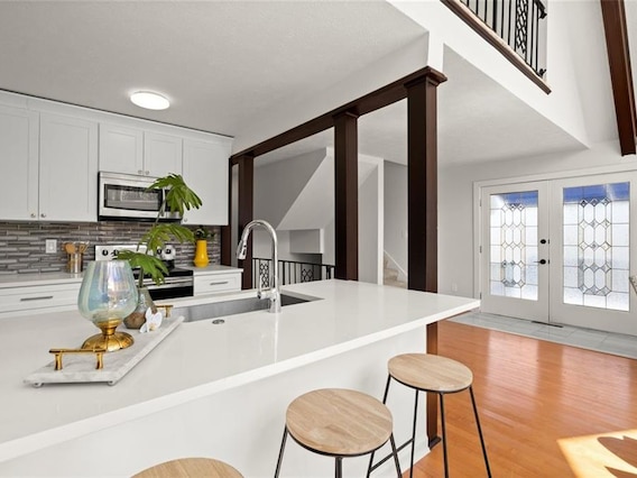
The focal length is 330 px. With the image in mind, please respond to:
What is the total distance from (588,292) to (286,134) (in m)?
4.16

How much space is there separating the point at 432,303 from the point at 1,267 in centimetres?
346

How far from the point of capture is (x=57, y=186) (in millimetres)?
2797

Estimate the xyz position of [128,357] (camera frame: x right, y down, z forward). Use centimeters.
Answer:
(-47, 29, 80)

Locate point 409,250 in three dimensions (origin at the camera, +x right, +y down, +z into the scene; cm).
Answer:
(53, 7, 197)

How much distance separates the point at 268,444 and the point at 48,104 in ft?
10.5

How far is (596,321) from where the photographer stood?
13.8 feet

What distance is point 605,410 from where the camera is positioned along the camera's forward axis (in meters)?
2.40

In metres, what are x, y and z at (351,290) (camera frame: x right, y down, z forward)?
(0.19, 0.30, 1.98)

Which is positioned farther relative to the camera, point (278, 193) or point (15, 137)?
point (278, 193)

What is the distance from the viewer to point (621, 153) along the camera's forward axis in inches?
155

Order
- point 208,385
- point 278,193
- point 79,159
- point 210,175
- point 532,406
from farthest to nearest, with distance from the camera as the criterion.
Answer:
1. point 278,193
2. point 210,175
3. point 79,159
4. point 532,406
5. point 208,385

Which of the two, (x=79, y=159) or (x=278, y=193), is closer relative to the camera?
(x=79, y=159)

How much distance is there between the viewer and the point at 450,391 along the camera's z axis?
1.34 meters

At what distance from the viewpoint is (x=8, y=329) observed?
1.09m

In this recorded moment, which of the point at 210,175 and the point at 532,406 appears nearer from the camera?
the point at 532,406

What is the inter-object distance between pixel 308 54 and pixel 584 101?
3.46m

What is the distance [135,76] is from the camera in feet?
7.78

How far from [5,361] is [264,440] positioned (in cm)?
84

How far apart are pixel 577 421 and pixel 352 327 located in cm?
210

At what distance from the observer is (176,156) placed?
3486 millimetres

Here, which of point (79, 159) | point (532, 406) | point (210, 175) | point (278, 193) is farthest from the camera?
point (278, 193)

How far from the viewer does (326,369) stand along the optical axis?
1.45 meters
